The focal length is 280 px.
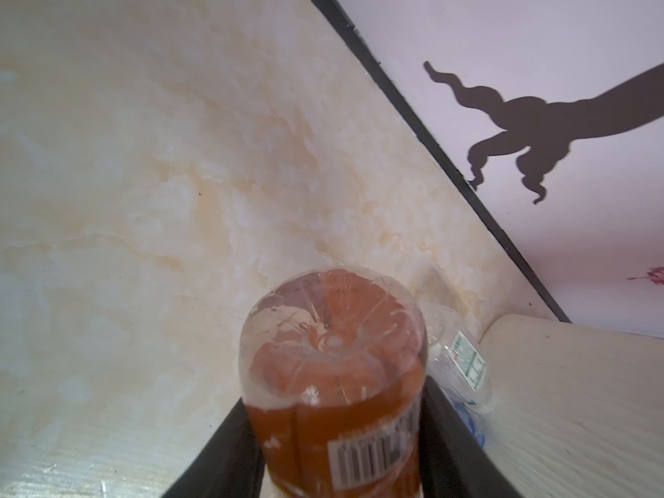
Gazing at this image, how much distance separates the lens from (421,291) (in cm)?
33.6

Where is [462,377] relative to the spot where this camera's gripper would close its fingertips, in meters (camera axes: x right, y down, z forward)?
(0.134, 0.076, 0.192)

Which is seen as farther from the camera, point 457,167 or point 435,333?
point 457,167

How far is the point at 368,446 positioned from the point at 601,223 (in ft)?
1.593

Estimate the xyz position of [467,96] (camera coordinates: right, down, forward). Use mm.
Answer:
(151, -158, 299)

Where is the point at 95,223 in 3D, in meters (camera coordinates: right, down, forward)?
(-0.145, -0.015, 0.173)

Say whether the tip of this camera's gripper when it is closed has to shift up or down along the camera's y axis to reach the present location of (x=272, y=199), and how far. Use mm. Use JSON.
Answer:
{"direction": "up", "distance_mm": 86}

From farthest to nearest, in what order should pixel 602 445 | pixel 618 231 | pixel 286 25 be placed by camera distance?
pixel 618 231 > pixel 602 445 > pixel 286 25

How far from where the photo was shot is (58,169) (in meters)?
0.163

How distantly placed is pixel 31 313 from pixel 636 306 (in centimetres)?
81.4

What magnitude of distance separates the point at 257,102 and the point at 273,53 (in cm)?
4.2

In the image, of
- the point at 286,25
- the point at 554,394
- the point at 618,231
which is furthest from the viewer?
the point at 618,231

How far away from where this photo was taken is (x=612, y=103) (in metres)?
0.245

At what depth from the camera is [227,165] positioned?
0.211m

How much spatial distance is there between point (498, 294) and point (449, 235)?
15.4 centimetres

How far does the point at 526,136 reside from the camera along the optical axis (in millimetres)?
311

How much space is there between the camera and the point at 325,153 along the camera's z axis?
0.254 metres

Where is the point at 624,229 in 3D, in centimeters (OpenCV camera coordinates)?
(39.6, -2.5, 36.6)

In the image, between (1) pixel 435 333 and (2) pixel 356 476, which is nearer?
(2) pixel 356 476

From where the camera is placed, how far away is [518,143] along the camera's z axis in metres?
0.323

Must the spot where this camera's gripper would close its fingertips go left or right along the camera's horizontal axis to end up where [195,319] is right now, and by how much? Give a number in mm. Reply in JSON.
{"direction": "left", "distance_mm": 101}

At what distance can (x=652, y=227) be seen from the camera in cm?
34.2

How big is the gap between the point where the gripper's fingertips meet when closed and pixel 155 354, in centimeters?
15.8

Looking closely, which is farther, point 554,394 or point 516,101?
point 554,394

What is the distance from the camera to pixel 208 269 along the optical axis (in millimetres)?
209

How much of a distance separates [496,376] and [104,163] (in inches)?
17.91
